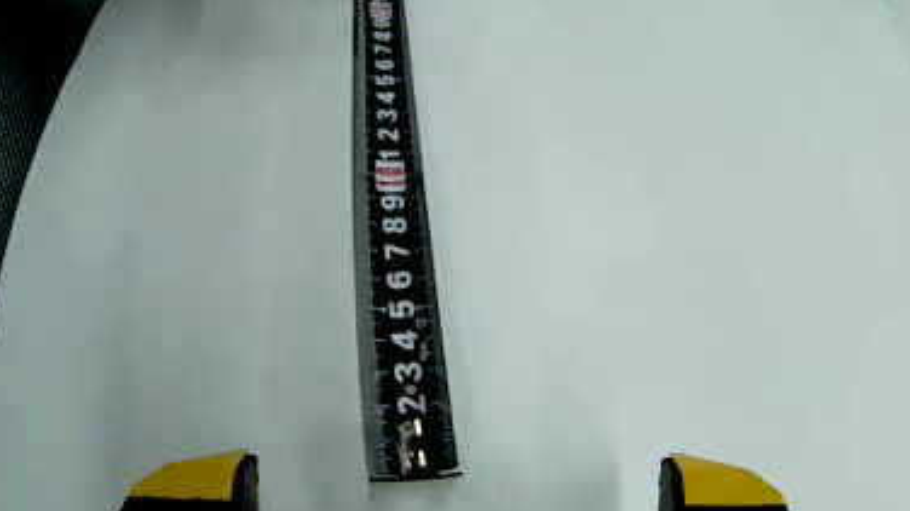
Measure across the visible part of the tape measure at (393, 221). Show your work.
Actual span ≈ 2.4 cm
Opposite edges: (356, 225), (426, 219)
Span in pixels = √((426 - 356)² + (225 - 219)²) = 70 px
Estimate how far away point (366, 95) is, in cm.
20.6
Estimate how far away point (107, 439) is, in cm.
14.0
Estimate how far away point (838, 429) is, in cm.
14.4
